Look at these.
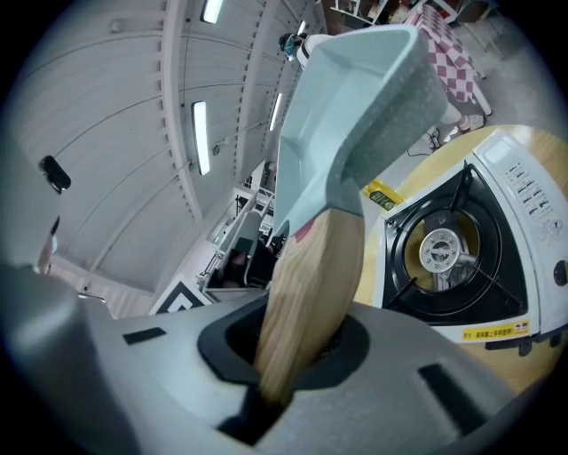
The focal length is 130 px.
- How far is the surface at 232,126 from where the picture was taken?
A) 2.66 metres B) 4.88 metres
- A) 2.66 metres
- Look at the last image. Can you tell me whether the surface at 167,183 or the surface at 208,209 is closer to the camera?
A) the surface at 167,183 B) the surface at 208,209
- A) the surface at 167,183
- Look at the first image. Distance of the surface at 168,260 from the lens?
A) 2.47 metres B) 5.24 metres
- A) 2.47 metres
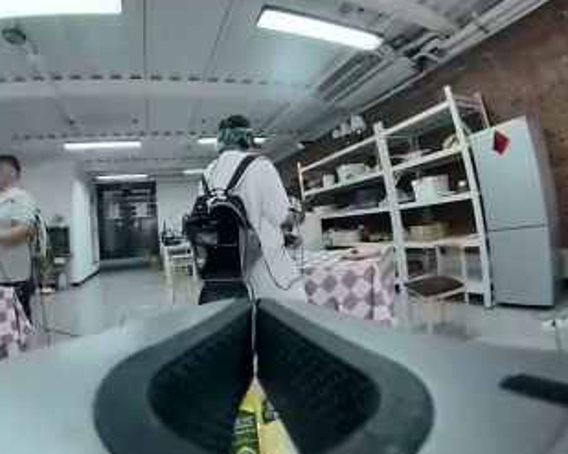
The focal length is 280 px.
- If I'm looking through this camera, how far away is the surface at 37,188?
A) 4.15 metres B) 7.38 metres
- A) 4.15 metres
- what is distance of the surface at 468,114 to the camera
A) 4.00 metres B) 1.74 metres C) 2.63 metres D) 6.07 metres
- C) 2.63 metres
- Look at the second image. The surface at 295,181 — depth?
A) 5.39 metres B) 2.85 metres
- A) 5.39 metres
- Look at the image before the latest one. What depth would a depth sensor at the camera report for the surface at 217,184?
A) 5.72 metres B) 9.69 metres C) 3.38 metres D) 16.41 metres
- C) 3.38 metres
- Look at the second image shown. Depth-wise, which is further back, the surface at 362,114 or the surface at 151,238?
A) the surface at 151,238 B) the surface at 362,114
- A) the surface at 151,238
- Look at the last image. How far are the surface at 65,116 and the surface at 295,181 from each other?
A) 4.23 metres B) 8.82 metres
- A) 4.23 metres
